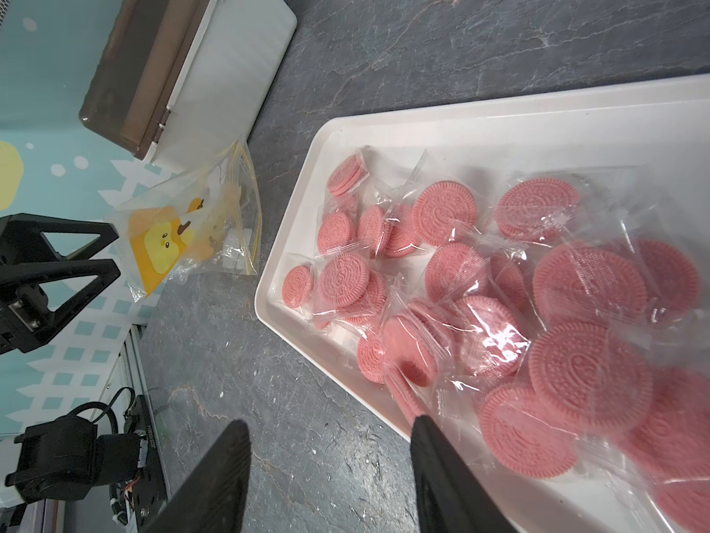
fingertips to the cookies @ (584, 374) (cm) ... 12
